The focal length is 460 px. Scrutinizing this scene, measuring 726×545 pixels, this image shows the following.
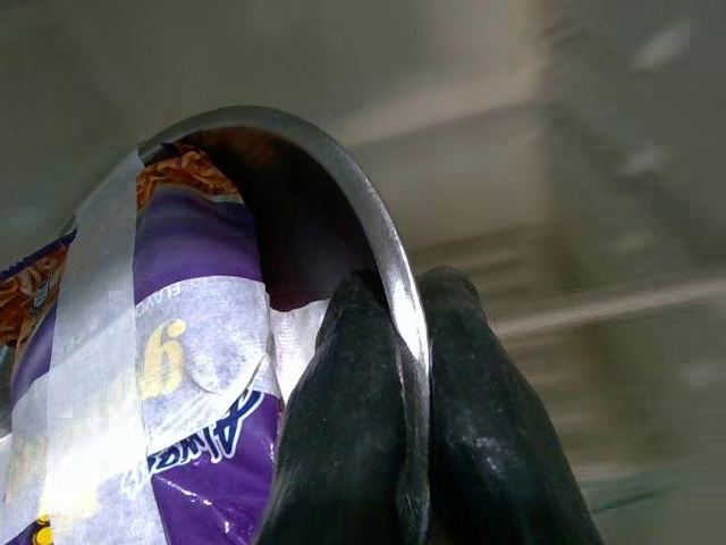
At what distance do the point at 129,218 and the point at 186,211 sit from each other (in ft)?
0.056

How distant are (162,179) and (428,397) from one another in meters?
0.100

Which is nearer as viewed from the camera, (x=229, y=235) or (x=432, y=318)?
(x=432, y=318)

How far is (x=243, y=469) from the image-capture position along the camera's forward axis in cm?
9.2

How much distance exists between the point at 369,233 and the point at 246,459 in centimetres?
5.3

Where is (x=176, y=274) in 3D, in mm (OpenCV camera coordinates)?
(-44, 2, 109)

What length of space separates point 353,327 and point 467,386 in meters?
0.019

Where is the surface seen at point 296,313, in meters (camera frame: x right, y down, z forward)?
(-0.019, 0.013, 0.131)

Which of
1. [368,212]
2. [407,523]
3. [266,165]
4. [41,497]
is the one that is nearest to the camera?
[407,523]

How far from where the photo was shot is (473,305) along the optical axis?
0.075m

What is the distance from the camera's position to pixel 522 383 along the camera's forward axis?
64 mm

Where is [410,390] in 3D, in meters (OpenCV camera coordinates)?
(0.007, 0.018, 0.067)

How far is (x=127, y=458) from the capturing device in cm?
9.7

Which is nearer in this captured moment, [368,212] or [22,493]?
[368,212]

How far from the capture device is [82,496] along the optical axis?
0.098 meters

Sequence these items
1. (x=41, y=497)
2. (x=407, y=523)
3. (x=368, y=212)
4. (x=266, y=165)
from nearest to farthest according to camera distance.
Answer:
1. (x=407, y=523)
2. (x=368, y=212)
3. (x=41, y=497)
4. (x=266, y=165)

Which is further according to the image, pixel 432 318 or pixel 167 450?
pixel 167 450

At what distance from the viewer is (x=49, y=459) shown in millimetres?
106

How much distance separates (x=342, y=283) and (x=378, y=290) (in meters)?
0.015

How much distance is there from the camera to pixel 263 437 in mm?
94

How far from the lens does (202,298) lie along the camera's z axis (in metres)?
0.106

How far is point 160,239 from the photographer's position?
11.6cm
